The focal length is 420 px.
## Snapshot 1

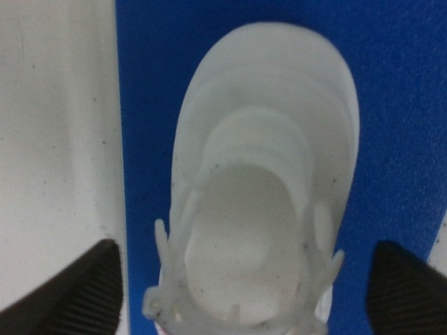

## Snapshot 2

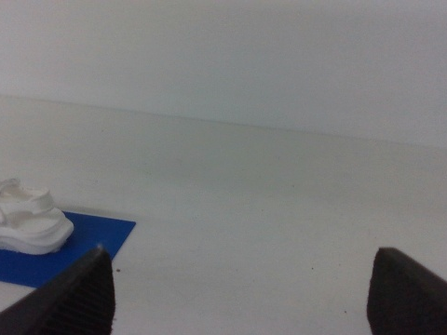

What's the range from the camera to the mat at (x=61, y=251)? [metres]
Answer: 0.365 m
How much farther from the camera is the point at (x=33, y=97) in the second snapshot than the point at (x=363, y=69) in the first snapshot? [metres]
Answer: 0.581 m
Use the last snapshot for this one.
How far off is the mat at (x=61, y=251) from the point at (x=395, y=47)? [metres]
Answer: 0.473 m
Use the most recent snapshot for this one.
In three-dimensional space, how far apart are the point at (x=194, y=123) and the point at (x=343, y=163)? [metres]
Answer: 0.230 m
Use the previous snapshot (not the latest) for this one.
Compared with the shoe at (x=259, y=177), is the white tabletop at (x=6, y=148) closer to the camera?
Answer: No
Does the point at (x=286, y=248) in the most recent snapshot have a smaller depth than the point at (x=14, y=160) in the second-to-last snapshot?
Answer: No
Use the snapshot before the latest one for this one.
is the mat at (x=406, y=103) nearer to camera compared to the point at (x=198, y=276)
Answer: Yes
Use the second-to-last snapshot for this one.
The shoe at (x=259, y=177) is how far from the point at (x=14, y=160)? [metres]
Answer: 0.085 m
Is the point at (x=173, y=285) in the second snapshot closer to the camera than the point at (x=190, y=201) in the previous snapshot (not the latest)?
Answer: No
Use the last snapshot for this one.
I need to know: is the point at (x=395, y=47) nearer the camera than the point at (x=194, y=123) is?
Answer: Yes
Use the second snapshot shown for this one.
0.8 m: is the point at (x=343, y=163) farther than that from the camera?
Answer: No
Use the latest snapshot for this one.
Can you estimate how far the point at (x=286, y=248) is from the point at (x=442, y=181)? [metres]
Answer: 0.252 m
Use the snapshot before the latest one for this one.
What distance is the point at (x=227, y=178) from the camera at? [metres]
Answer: 0.124 m
